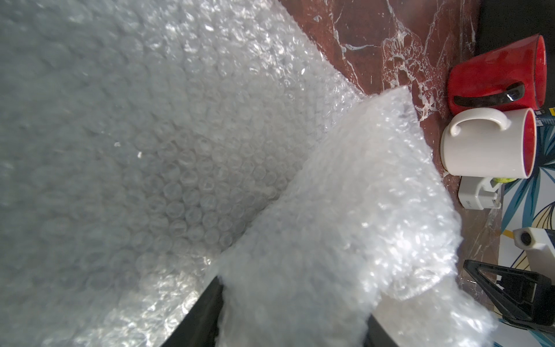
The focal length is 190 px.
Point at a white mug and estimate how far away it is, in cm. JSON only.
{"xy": [488, 139], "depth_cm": 25.2}
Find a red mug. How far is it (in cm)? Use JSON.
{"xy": [501, 80], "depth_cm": 24.7}
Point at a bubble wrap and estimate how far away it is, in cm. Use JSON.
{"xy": [170, 106], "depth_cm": 10.2}
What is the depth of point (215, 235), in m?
0.129
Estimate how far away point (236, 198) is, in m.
0.133
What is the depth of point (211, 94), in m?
0.111
